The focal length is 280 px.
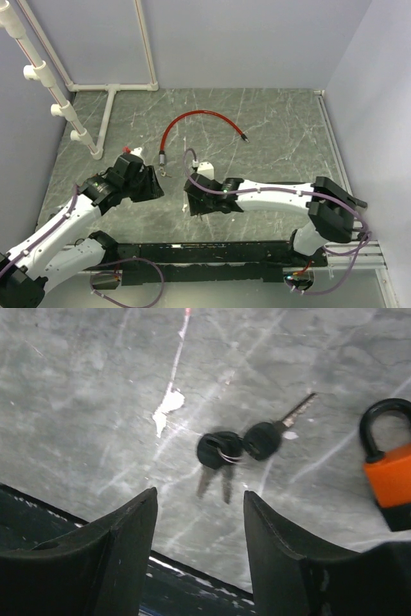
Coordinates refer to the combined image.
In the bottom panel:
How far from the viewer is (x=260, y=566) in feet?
0.314

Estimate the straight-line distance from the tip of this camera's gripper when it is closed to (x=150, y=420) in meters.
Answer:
0.075

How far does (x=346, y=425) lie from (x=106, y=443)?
16.6cm

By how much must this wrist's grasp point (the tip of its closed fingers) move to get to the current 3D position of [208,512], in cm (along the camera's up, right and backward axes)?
(-2.1, 0.6, -6.1)

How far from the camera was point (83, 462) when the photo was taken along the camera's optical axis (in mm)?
224

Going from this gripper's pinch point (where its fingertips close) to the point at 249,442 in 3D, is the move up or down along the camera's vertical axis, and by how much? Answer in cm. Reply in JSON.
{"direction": "up", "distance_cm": 3.1}

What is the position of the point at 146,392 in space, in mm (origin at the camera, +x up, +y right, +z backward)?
(47, -40, -190)

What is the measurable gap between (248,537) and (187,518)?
0.331 ft

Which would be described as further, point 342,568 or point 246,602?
point 246,602

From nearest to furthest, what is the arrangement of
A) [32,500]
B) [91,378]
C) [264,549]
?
[264,549] → [91,378] → [32,500]

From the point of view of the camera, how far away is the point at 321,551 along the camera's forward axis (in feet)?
0.222

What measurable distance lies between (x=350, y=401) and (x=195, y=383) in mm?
94

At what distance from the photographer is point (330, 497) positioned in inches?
7.19

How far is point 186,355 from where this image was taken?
17.5cm

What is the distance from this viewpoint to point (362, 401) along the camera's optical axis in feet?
0.520

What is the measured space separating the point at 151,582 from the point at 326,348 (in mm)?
228

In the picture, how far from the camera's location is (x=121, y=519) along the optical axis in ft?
0.320

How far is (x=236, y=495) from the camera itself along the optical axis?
0.200 metres

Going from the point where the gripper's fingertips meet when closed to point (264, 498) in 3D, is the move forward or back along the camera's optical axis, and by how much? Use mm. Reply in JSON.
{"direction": "forward", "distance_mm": 46}

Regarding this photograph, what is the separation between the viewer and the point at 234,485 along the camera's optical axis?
19.8cm

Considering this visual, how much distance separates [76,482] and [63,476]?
12 mm

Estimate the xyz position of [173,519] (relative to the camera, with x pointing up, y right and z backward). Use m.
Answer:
(-0.045, -0.025, -0.221)

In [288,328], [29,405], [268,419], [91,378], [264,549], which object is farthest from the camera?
[29,405]

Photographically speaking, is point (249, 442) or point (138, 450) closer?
point (249, 442)

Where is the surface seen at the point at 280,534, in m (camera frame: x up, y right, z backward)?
(-0.022, 0.023, -0.085)

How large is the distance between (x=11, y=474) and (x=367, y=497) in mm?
287

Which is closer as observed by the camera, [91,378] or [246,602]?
[91,378]
